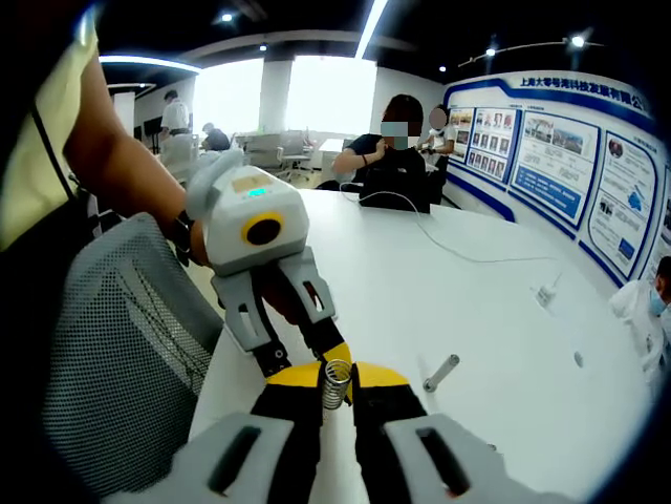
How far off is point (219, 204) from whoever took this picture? The camera is 112 mm from point (219, 204).
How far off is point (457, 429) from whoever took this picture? The camera is 44 mm from point (457, 429).
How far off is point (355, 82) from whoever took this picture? The camera is 3325 mm from point (355, 82).
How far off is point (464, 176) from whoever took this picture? The camera is 3119 mm from point (464, 176).
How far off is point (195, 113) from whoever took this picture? The camera is 3263 mm from point (195, 113).
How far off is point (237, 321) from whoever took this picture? The camera is 141 mm from point (237, 321).
